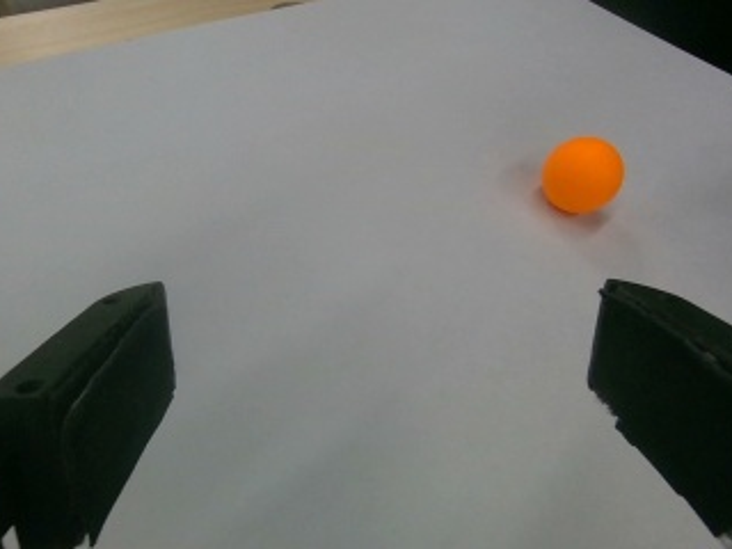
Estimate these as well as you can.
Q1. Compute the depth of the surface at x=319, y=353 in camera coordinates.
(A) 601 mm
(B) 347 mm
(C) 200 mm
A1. C

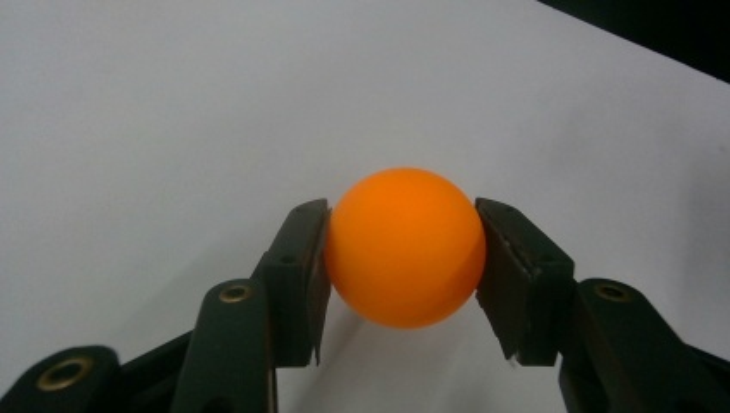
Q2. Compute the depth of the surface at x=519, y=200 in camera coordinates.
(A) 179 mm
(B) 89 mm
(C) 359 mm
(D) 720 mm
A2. A

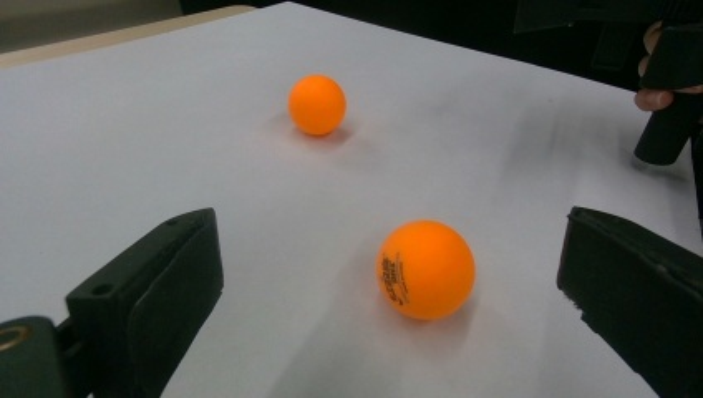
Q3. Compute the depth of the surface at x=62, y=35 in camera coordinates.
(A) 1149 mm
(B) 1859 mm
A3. A

